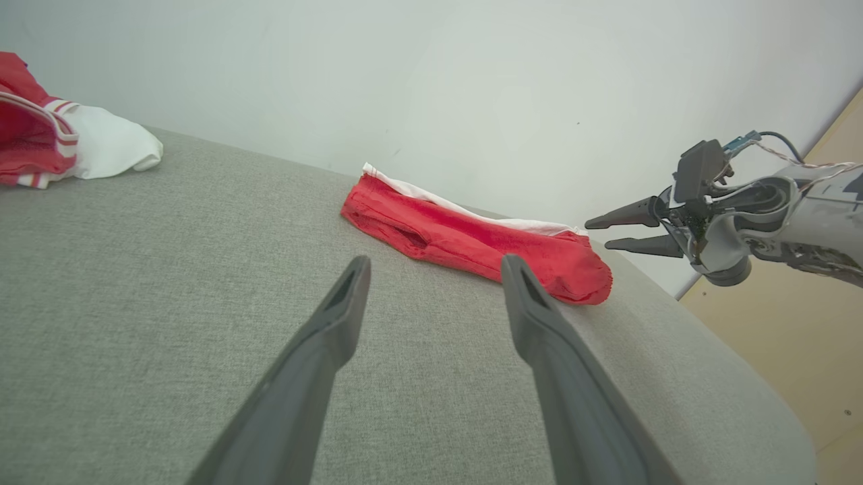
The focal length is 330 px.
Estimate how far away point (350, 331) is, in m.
0.082
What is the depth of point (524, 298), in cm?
8.4
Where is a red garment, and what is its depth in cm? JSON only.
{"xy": [445, 238], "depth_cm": 31.1}
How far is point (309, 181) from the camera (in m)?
0.376
